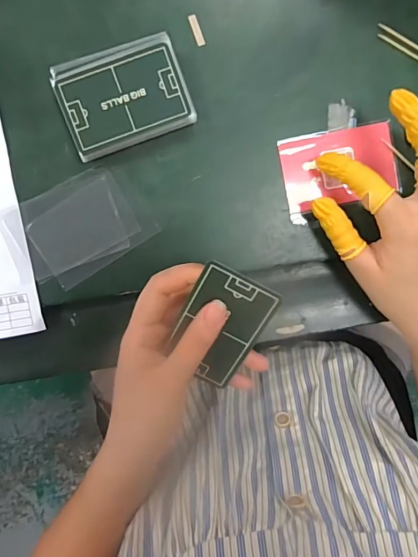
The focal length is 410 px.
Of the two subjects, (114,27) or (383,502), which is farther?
(114,27)

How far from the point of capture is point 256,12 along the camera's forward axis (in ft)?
0.994

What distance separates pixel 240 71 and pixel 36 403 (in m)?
1.083

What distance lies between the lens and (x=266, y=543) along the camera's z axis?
25.1cm

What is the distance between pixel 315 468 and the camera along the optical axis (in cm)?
29.3

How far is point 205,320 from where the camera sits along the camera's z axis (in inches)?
10.12

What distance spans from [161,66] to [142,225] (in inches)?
4.48

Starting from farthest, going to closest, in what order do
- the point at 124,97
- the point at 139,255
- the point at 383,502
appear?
the point at 139,255
the point at 124,97
the point at 383,502

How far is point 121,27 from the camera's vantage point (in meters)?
0.300

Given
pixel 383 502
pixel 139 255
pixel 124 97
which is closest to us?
pixel 383 502

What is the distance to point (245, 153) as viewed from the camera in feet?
1.029

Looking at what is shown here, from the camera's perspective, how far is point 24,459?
1.139 m

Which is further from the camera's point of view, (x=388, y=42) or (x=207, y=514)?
(x=388, y=42)

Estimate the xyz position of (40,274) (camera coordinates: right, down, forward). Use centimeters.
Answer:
(-12.9, -0.3, 31.7)

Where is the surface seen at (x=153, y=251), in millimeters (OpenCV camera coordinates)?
(-43, -21, 320)

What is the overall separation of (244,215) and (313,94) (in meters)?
0.104

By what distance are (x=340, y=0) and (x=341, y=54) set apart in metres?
0.038

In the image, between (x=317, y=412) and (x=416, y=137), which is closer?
(x=416, y=137)

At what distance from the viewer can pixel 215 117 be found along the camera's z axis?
1.013ft

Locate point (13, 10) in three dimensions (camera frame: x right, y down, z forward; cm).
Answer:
(-14.0, -19.1, 29.3)

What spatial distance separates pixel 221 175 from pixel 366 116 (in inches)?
4.67

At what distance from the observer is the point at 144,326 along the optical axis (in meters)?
0.268

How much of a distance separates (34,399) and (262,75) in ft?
3.555
